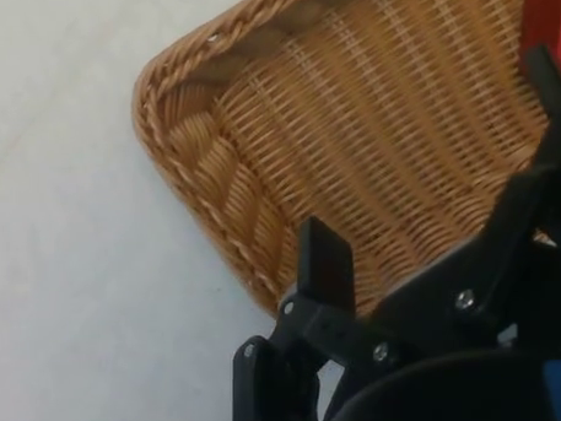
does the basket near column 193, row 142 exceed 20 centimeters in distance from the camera yes
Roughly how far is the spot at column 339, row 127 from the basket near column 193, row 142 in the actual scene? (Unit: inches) 3.3 inches
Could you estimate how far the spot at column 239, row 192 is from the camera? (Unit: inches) 16.2 inches
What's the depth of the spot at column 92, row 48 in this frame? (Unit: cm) 42.2 centimeters
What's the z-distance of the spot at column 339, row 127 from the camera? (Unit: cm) 42.3 centimeters
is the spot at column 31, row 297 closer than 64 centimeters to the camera yes
